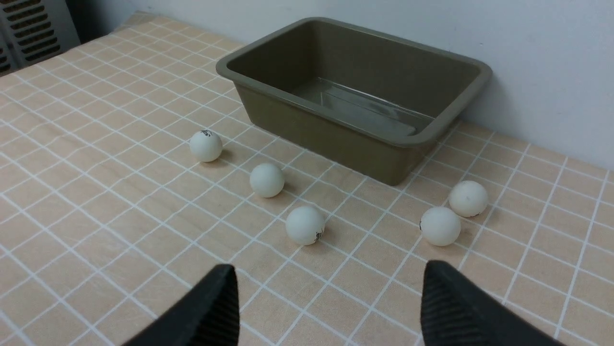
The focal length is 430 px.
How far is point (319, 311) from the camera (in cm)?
39.4
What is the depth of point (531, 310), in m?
0.395
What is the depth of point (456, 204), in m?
0.466
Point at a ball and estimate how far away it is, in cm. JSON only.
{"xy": [440, 221], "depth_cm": 42.9}
